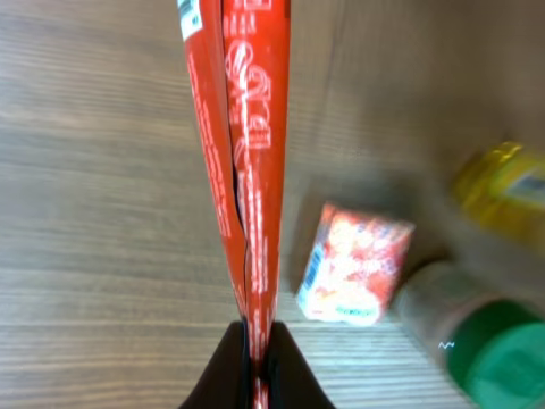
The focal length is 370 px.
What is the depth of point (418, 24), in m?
0.235
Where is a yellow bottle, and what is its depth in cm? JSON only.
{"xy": [541, 198], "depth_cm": 21.1}
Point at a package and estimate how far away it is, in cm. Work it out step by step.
Pixel: (361, 240)
Edge pixels: (337, 321), (369, 215)
Size in pixels = √((369 − 337)² + (321 − 215)²) = 111 px
True size ≈ 7.6 cm
Depth = focal length × true size / size in pixels = 370 × 7.6 / 111 = 25.3 cm
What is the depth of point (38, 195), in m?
0.216
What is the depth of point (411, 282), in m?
0.271
